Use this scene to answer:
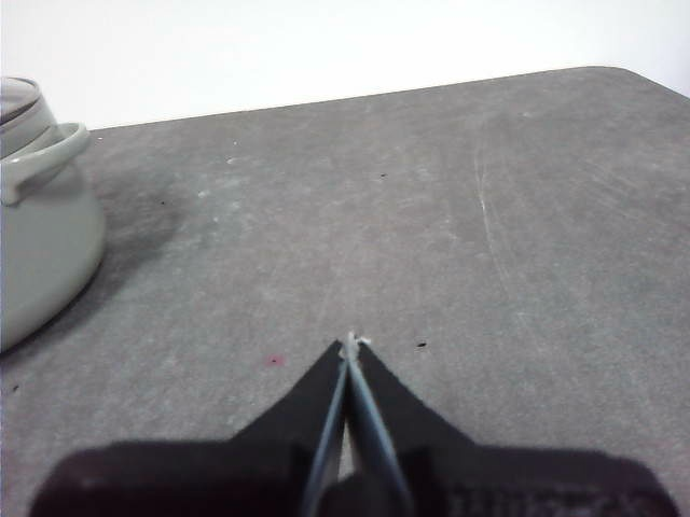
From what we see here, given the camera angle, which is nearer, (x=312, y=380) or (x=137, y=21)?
(x=312, y=380)

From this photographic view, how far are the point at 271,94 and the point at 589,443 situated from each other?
629mm

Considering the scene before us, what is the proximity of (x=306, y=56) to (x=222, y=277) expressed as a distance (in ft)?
1.424

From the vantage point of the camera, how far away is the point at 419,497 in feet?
0.204

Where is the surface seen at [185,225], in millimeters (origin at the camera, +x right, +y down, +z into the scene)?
(-154, -29, 448)

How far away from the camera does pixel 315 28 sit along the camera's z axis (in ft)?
2.189

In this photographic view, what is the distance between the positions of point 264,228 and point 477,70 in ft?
1.490

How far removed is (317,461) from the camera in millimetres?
79

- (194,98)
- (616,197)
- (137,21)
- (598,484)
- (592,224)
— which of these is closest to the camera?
(598,484)

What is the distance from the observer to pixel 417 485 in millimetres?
63

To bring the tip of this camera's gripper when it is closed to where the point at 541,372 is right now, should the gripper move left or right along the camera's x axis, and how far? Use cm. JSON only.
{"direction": "right", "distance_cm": 10.3}

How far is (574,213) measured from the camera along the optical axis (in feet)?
1.301

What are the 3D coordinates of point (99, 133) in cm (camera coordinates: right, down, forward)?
(-37.1, -18.2, 71.6)

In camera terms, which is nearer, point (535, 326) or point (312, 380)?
point (312, 380)

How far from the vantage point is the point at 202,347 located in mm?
313

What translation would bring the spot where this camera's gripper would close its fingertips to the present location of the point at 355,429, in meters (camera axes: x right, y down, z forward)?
(0.001, 0.015, -0.019)

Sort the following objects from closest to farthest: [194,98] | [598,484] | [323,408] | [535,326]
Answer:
[598,484] → [323,408] → [535,326] → [194,98]

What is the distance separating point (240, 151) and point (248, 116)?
137 mm

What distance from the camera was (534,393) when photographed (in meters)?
0.257

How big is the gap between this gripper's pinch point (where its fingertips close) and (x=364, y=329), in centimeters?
17.9

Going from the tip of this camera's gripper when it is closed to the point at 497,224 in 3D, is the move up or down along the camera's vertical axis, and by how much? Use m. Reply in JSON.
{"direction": "up", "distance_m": 0.052}

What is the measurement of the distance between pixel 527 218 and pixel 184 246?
0.947 ft

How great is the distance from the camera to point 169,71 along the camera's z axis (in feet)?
2.268

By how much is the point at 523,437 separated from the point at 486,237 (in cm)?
18.0

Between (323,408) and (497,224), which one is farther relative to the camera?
(497,224)

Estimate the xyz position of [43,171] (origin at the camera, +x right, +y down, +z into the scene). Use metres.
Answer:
(-0.181, -0.050, 0.285)

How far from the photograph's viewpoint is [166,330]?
329mm
